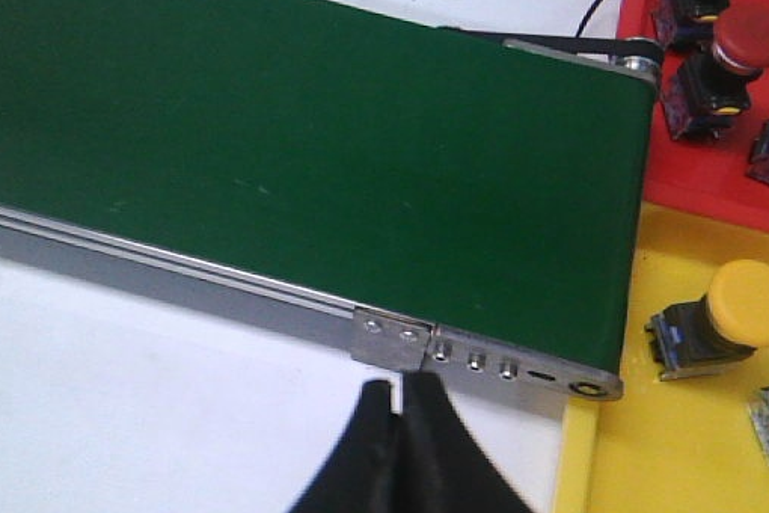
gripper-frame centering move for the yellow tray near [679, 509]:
0.126 m right, 0.169 m down
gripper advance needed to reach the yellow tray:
0.181 m
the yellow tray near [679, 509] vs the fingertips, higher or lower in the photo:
lower
